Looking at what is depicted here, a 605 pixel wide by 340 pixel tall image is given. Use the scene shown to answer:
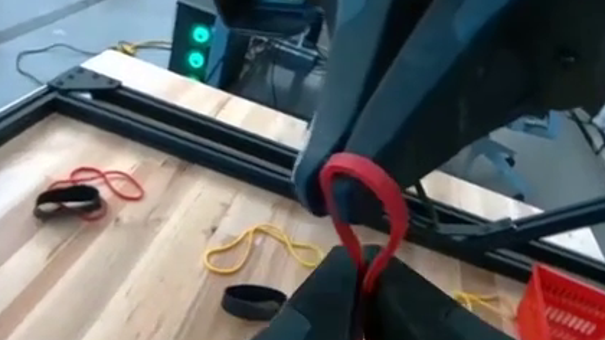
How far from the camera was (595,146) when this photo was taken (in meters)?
3.267

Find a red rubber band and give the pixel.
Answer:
[362,199]

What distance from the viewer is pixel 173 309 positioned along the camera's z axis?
377 millimetres

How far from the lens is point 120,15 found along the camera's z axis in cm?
293.6

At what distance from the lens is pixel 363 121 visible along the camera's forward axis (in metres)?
0.083

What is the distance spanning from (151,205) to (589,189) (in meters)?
2.952

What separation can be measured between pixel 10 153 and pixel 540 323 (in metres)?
0.531

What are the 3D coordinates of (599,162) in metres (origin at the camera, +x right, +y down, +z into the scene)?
(2.048, -0.055, 3.127)

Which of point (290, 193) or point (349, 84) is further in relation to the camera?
point (290, 193)

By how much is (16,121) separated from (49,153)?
4.9 centimetres

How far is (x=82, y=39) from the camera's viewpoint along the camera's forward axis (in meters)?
2.553

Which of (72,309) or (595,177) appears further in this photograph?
(595,177)

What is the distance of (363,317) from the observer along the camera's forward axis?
0.298 feet

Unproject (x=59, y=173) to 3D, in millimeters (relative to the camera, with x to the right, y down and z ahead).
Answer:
(-239, 4, 466)

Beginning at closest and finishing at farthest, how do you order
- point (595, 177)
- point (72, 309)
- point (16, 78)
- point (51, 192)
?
point (72, 309) < point (51, 192) < point (16, 78) < point (595, 177)

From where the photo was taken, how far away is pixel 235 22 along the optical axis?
0.180m

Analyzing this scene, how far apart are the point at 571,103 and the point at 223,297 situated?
12.86 inches

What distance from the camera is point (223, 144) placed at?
0.577 metres
